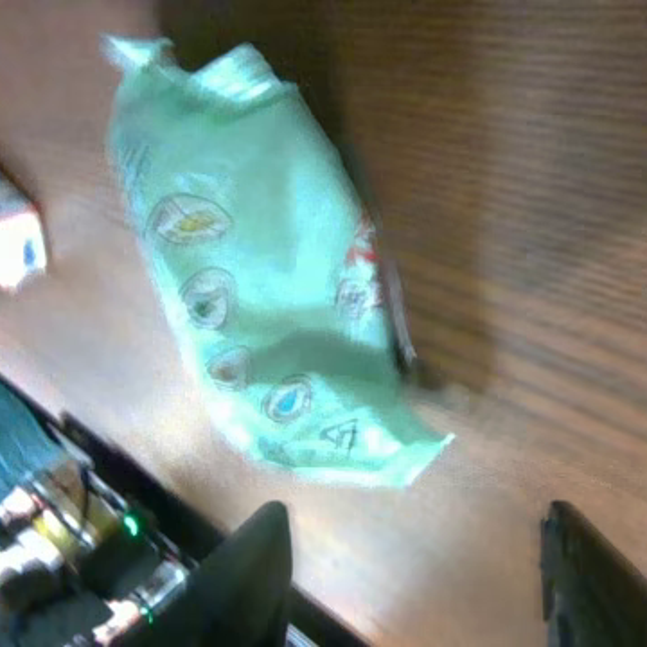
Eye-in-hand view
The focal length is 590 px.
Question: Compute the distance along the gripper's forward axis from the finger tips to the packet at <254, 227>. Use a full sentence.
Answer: Projected onto the approach axis, the distance from the fingertips to the packet at <254, 227> comes to 0.043 metres.

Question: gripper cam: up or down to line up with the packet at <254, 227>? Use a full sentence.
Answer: As shown by the wrist cam, the gripper reaches the packet at <254, 227> in aim by moving up.

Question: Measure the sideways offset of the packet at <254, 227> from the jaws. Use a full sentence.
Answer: Laterally, the packet at <254, 227> lies away from the gripper tips by 0.031 metres left.

